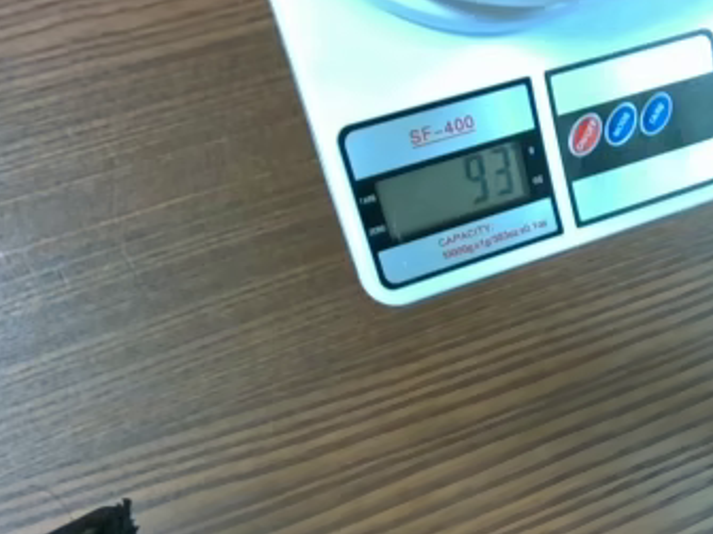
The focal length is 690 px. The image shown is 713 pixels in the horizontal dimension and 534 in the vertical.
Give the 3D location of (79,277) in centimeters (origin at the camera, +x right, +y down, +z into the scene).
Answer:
(-8.8, 0.4, 24.2)

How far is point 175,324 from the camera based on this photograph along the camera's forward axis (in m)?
0.24

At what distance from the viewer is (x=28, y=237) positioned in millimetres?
240

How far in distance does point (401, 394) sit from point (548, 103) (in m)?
0.12

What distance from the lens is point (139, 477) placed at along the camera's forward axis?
0.809ft

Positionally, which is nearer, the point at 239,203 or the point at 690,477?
the point at 239,203

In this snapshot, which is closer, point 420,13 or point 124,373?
point 420,13

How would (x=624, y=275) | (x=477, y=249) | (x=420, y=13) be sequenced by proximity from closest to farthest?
1. (x=420, y=13)
2. (x=477, y=249)
3. (x=624, y=275)

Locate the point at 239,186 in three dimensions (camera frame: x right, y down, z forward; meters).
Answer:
(-0.038, -0.027, 0.244)

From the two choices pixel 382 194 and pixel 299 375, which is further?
pixel 299 375

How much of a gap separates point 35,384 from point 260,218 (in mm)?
90

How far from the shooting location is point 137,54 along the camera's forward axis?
9.43 inches

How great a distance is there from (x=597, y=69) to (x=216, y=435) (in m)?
0.18

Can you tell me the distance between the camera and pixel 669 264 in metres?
0.26

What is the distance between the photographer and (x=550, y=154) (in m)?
0.23

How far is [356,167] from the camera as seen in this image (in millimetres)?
227

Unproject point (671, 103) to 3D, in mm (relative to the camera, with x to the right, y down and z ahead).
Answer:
(113, -60, 237)

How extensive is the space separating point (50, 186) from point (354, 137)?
0.320 feet

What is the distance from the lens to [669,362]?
0.864ft

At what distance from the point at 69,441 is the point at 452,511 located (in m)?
0.14

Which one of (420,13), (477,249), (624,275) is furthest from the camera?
(624,275)

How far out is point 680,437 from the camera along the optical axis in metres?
0.27

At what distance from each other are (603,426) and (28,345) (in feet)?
0.68
